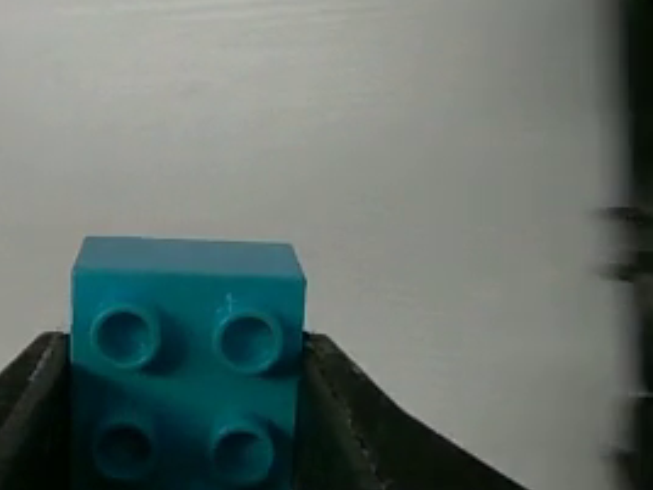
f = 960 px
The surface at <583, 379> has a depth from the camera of 0.32 metres.
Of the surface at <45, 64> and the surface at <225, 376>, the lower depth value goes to the surface at <225, 376>.
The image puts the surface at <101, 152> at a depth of 0.35 metres.
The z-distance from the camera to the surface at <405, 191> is 0.32 metres.
